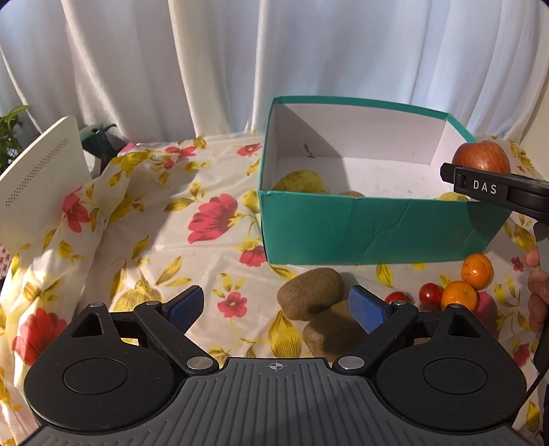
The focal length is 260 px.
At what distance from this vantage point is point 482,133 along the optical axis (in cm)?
47.1

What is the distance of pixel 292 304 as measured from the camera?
226 millimetres

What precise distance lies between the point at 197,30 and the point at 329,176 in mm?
304

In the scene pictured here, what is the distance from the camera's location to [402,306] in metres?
0.090

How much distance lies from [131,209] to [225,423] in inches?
15.34

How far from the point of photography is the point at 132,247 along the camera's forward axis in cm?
31.1

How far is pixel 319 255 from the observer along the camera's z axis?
10.53 inches

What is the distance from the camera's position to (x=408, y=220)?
0.215 m

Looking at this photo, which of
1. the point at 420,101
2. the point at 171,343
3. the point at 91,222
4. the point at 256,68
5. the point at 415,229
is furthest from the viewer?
the point at 420,101

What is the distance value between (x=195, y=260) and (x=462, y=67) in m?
0.592

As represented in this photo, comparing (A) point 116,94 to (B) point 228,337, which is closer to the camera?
(B) point 228,337

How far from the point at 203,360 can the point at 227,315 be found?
0.200 metres

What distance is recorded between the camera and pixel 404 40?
32.3cm

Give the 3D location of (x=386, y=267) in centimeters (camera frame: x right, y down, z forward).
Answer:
(13.1, 4.8, 27.7)

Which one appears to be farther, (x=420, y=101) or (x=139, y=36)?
(x=420, y=101)

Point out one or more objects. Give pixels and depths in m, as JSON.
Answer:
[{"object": "teal box", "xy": [371, 226], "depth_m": 0.225}, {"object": "flowery tablecloth", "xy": [154, 223], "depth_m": 0.337}]

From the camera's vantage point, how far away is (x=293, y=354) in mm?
224

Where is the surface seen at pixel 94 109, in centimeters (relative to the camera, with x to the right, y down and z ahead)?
(-37.7, -24.5, 39.9)
